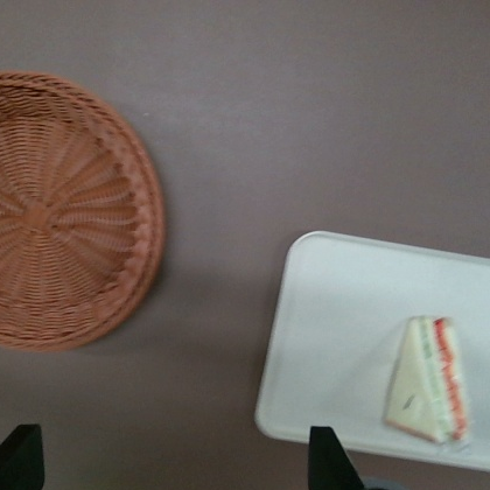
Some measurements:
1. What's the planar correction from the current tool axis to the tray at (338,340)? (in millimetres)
It's 168 mm right and 78 mm down.
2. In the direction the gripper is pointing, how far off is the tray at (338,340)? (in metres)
0.38 m in the pointing direction.
